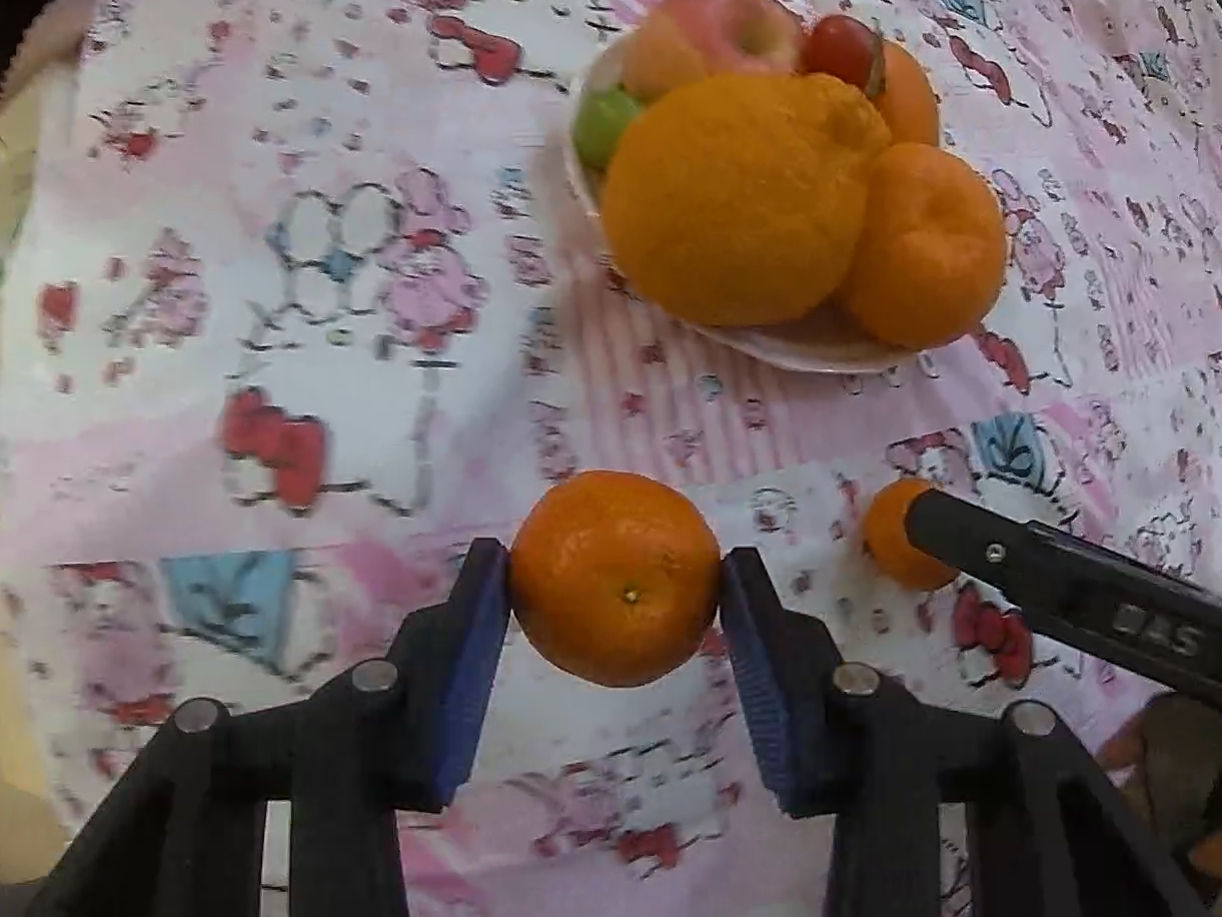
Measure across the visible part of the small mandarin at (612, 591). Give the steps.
Physical span ~ 4.6 cm
Endpoints: (602, 686), (625, 472)
Span in the image = sqrt((625 - 602)**2 + (686 - 472)**2) = 215 px
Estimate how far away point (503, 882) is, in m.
0.160
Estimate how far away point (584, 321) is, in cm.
22.9
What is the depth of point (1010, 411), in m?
0.258
